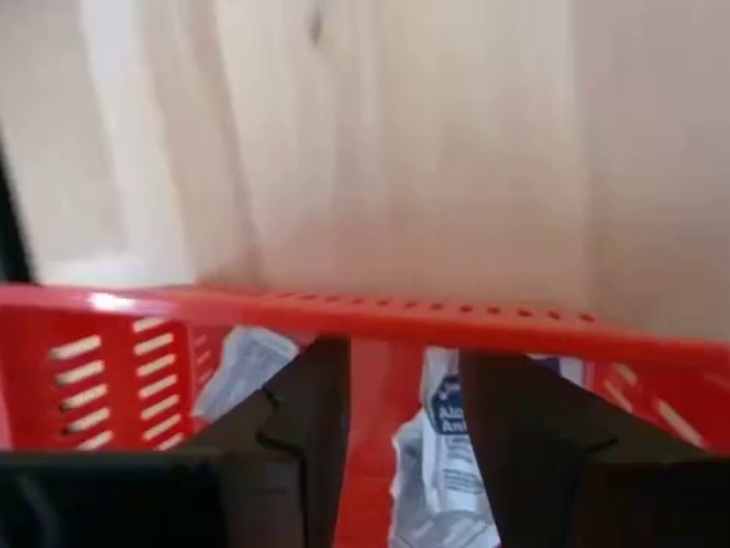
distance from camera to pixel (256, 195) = 16 cm
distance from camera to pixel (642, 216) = 13 cm
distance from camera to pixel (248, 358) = 16 cm
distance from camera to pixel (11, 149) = 19 cm
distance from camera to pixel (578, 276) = 14 cm
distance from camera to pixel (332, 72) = 15 cm
